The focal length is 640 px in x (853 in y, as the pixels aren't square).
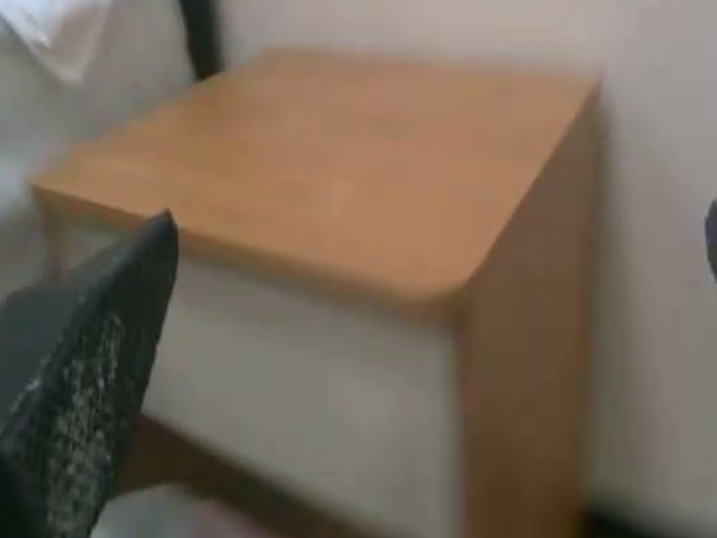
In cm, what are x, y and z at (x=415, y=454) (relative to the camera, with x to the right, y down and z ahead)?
(3.7, 9.0, 42.1)

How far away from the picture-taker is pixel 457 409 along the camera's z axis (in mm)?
388

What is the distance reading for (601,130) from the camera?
60.3 centimetres

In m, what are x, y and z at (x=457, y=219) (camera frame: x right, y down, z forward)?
(0.064, -0.025, 0.410)

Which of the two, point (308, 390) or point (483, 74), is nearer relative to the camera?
point (308, 390)

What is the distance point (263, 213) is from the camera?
446 mm

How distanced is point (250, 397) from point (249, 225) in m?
0.11

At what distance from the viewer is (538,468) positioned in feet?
1.78

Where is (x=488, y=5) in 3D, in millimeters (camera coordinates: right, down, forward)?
(130, -198, 622)

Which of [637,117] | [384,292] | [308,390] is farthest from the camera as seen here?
[637,117]

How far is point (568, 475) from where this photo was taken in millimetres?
662

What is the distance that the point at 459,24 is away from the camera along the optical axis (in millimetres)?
644

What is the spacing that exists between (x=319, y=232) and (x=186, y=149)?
0.620ft

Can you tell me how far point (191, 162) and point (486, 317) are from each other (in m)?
0.27

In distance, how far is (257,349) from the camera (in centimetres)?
47.0

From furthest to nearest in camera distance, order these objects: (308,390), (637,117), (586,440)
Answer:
(586,440) > (637,117) > (308,390)

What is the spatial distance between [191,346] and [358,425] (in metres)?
0.15

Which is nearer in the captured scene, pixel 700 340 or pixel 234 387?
pixel 234 387

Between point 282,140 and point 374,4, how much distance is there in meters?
0.22

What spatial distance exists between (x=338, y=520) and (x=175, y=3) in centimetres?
51.1

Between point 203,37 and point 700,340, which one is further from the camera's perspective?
point 203,37

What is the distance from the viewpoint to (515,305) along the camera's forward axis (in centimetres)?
43.5

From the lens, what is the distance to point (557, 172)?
0.48 metres
